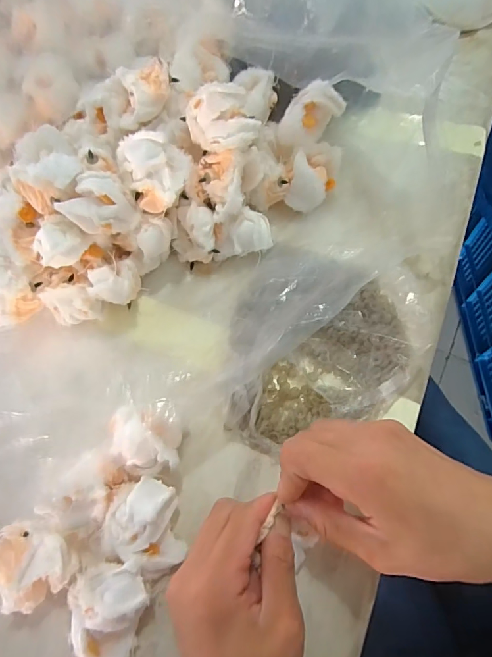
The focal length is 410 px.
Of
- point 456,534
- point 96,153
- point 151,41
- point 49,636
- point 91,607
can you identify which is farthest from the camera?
point 151,41

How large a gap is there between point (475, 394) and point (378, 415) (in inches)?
33.24

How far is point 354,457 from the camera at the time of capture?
0.216 m

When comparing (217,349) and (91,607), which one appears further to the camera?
(217,349)

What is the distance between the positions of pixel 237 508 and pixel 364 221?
289mm

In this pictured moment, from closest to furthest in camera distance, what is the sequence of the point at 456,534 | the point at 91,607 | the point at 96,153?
the point at 456,534
the point at 91,607
the point at 96,153

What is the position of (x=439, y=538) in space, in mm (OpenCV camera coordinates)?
(97, 105, 206)

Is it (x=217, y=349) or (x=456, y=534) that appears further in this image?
(x=217, y=349)

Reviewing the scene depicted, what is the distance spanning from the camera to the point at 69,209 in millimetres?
322

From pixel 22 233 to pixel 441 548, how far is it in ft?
1.251

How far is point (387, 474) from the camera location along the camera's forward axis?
20.5 cm

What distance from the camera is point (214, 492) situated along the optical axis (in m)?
0.304

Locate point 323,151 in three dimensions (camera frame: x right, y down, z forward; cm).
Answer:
(7.5, -17.2, 39.8)

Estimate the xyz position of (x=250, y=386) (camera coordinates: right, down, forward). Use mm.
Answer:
(4, 43, 306)

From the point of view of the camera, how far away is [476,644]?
384 millimetres

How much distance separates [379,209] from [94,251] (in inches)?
10.76

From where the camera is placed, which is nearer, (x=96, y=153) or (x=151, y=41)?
(x=96, y=153)

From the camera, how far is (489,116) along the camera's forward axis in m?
0.449

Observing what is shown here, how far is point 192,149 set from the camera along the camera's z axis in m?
0.361

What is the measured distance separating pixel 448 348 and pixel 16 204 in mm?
1025

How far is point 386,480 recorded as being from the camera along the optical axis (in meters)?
0.203

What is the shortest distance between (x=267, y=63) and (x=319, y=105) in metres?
0.076

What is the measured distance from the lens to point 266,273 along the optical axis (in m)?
0.364
